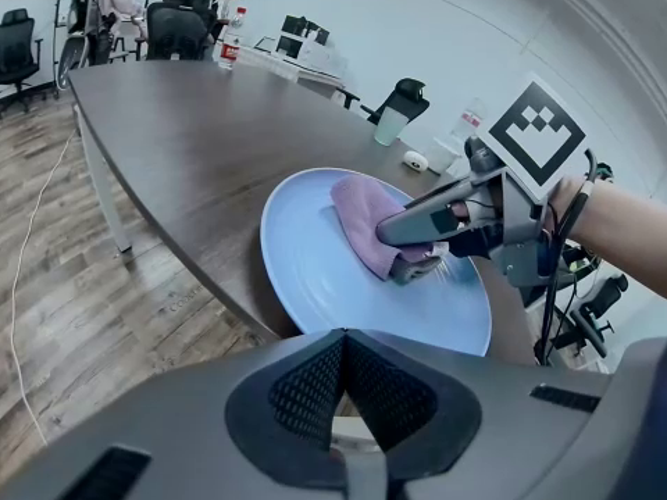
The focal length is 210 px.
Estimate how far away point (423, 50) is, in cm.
189.5
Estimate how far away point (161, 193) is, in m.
0.165
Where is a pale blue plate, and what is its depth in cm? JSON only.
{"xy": [327, 290], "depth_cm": 17.0}
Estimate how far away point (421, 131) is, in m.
2.293
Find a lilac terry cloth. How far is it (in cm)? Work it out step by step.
Position in the image: (363, 203)
Opposite edges: (350, 243), (399, 205)
Size in the image = sqrt((399 - 350)^2 + (243 - 205)^2) = 62 px
Actual size ≈ 6.5 cm
Distance from the camera = focal length * actual size / size in the image = 210 * 6.5 / 62 = 22.0 cm
